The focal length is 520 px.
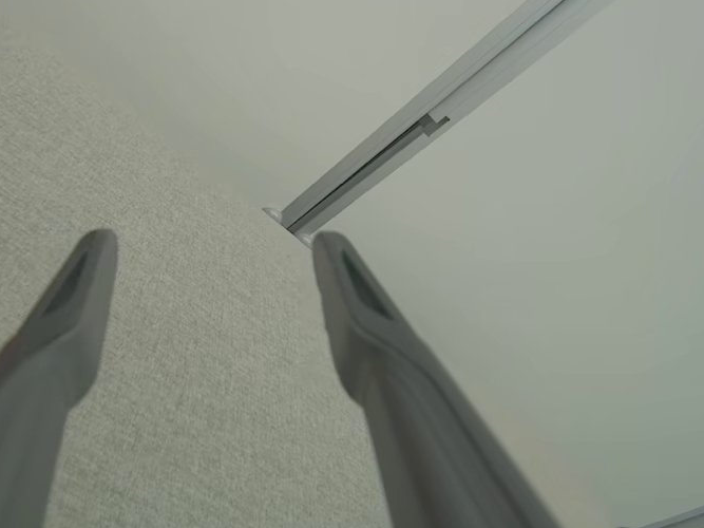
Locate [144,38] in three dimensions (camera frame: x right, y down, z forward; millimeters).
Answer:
(-260, -288, 598)

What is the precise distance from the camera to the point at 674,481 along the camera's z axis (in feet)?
3.89

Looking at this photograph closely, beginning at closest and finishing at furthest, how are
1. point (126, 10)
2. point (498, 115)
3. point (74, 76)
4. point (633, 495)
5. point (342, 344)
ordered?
point (342, 344) < point (74, 76) < point (126, 10) < point (498, 115) < point (633, 495)

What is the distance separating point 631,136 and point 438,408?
77.2 centimetres

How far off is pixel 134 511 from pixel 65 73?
0.958 ft

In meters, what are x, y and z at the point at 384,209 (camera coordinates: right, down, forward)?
(0.046, -0.081, 0.786)

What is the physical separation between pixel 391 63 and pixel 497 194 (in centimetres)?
24.8

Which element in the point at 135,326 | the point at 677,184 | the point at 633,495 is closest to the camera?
the point at 135,326

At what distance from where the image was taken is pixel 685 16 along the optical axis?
65.4cm

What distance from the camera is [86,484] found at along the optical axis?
18.1 centimetres

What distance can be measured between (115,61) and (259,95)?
19.6cm

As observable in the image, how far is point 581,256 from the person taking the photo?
0.85m

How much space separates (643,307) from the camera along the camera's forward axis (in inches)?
36.00

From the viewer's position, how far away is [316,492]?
277mm

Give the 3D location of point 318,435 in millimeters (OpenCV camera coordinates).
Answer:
(-20, 96, 304)

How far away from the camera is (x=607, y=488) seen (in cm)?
119.7

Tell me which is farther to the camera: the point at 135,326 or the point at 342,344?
the point at 135,326

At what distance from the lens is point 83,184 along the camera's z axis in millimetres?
265

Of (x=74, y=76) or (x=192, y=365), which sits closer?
(x=192, y=365)

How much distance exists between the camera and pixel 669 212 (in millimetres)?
813

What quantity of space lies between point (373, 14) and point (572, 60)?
9.82 inches

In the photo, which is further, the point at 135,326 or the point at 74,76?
the point at 74,76

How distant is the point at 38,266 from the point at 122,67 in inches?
19.99
